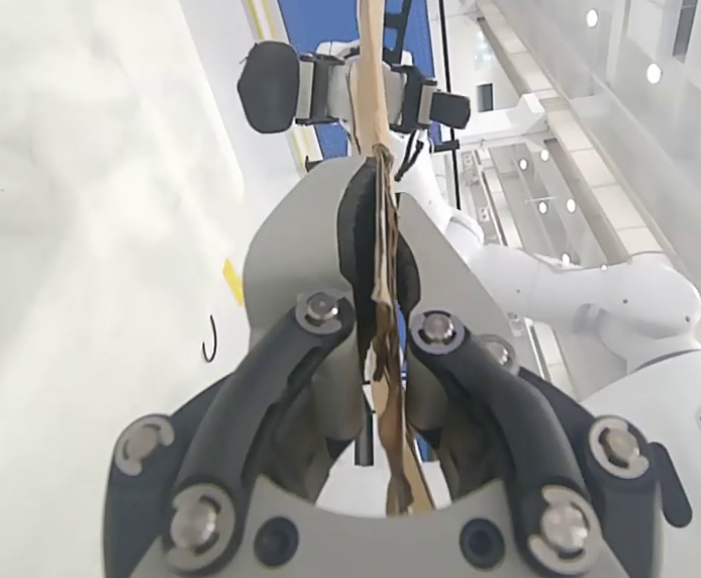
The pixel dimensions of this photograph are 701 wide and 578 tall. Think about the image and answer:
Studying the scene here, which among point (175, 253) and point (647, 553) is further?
point (175, 253)

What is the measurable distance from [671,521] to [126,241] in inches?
20.49

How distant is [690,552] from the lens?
38.7 centimetres

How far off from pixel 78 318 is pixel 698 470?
50.7cm

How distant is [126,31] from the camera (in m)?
0.44

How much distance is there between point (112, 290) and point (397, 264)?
1.210 feet

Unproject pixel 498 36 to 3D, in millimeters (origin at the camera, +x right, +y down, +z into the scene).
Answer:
(2148, -3635, 6402)

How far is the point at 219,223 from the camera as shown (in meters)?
0.66

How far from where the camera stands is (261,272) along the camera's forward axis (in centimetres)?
10.8

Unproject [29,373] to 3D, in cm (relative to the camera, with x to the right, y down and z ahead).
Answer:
(-20.5, 5.3, 33.0)

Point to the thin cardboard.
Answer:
[371, 85]

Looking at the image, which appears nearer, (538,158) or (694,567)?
(694,567)

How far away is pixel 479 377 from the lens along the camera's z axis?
0.272 ft

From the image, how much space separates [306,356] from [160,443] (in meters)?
0.03

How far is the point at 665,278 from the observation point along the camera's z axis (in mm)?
580

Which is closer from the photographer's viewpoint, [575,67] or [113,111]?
[113,111]

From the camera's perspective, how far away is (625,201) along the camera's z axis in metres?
5.41

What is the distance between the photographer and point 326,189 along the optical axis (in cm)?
12.1
